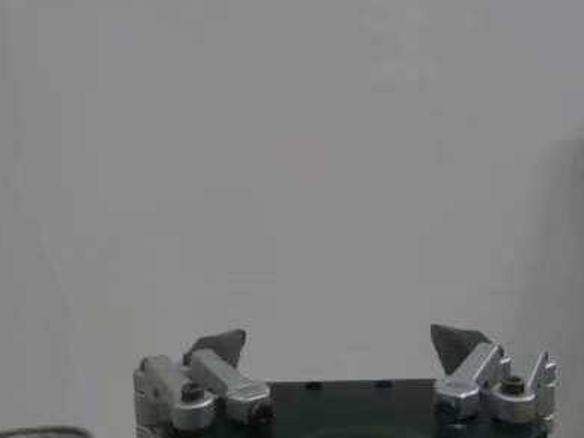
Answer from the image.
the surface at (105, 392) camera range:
635 millimeters
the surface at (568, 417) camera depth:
666 millimeters
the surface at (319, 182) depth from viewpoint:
679 millimeters
